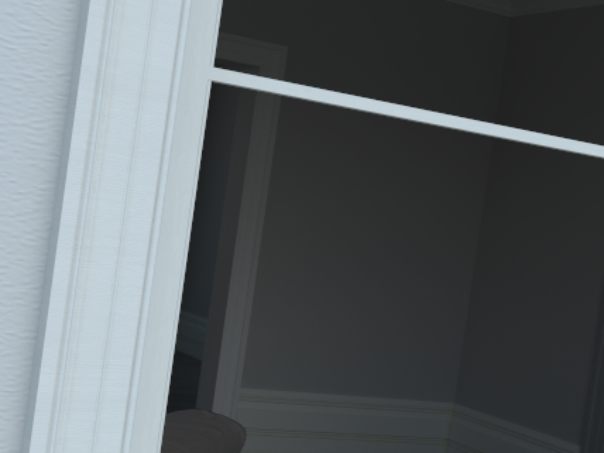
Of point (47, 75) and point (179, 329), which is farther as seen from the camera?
point (179, 329)

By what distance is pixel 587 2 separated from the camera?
672 centimetres

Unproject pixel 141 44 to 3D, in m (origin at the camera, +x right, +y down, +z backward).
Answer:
(-0.19, -0.21, -1.48)

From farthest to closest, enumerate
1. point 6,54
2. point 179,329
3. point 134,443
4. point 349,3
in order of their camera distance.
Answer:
1. point 179,329
2. point 349,3
3. point 134,443
4. point 6,54

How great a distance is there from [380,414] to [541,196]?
5.02ft

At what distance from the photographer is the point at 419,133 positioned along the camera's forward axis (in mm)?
7140

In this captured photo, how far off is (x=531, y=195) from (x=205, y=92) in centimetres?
547

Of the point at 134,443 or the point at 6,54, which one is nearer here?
the point at 6,54

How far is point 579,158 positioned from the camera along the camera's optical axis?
6.64 metres

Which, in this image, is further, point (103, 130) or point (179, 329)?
point (179, 329)

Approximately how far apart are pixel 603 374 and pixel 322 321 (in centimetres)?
159

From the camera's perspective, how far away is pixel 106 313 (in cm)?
148

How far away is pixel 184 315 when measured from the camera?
36.7 feet

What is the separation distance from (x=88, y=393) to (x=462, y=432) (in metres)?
5.91

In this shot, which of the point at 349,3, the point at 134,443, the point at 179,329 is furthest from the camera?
the point at 179,329

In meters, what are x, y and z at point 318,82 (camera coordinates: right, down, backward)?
(0.09, -0.78, -6.83)

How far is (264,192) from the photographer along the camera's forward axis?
6.68 meters

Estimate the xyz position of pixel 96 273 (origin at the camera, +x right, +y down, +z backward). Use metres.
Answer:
(-0.24, 0.06, -1.47)

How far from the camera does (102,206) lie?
1472 millimetres

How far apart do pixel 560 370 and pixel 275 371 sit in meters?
1.53

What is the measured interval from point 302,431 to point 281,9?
7.53 ft

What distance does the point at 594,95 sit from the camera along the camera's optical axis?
6.60 meters

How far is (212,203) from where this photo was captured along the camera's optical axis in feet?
36.1
